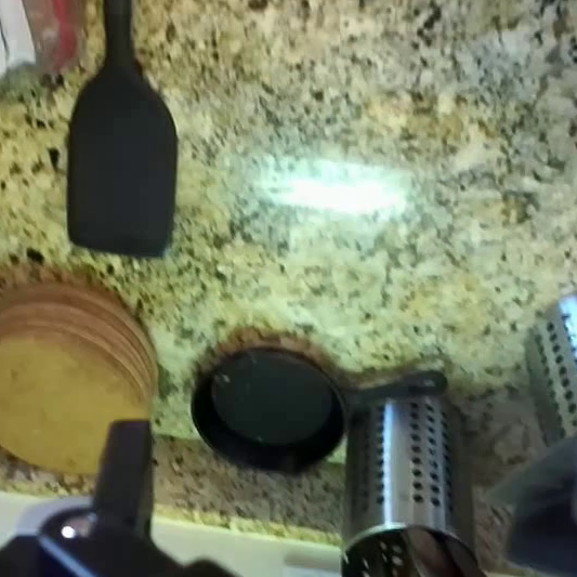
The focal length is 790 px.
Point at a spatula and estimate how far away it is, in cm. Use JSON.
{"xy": [120, 164], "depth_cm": 68.6}
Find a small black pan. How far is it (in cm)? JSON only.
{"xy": [272, 408], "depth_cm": 83.3}
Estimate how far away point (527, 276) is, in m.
0.705
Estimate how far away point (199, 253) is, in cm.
74.2
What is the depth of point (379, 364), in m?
0.789
